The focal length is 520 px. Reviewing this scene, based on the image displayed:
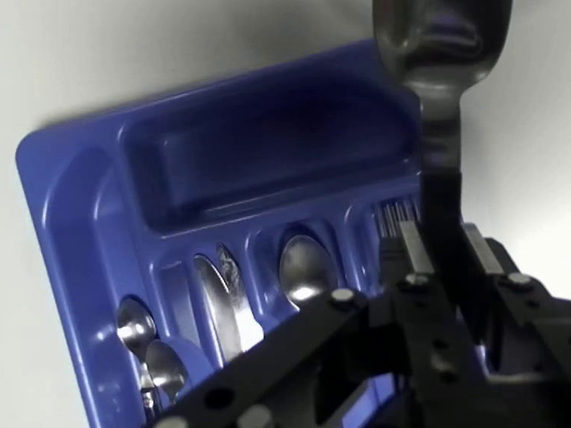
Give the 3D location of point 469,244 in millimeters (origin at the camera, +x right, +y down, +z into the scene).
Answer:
(53, 9, 145)

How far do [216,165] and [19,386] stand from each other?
25.2cm

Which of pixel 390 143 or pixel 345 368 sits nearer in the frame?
pixel 345 368

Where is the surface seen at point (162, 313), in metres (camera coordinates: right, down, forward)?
(-0.086, 0.070, 0.378)

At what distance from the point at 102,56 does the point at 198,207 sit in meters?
0.137

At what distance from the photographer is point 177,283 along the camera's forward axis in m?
0.376

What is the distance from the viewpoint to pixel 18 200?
43.6 centimetres

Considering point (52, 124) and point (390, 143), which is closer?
point (390, 143)

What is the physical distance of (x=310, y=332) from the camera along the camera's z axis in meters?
0.111

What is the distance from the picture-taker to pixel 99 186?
0.381m

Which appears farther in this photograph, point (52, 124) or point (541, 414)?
point (52, 124)

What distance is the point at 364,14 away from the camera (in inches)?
14.12

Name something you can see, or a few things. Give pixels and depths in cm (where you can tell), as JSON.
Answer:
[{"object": "blue tray", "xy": [271, 142], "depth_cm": 37.6}, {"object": "patterned handle", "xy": [229, 267], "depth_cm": 36.3}, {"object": "larger spoon", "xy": [306, 271], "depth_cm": 35.1}, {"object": "fork", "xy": [398, 215]}, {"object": "knife", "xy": [220, 305], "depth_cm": 37.2}]

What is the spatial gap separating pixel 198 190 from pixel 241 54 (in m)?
0.107

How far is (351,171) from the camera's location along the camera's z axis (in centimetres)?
35.2

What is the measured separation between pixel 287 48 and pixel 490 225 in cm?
19.4

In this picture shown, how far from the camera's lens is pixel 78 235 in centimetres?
38.5

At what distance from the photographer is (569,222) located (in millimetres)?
340
